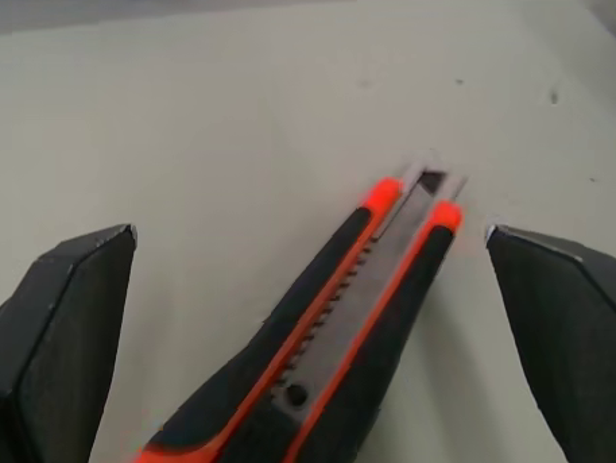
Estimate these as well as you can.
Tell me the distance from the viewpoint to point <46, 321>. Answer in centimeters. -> 6.3 cm
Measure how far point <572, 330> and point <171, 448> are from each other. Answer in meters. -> 0.079 m
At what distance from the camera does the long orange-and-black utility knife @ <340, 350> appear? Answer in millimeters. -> 128 mm
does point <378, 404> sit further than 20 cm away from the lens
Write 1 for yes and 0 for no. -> 0
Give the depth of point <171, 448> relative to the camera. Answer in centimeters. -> 10.9 cm
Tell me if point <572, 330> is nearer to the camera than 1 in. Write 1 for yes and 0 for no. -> 0
